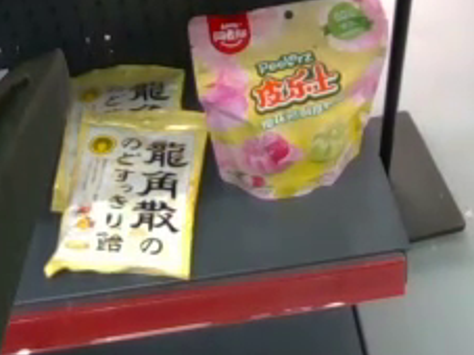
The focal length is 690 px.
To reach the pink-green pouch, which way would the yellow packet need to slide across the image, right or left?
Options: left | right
right
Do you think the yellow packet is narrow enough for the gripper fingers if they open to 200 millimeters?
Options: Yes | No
Yes
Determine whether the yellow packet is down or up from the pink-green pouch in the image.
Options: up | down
down
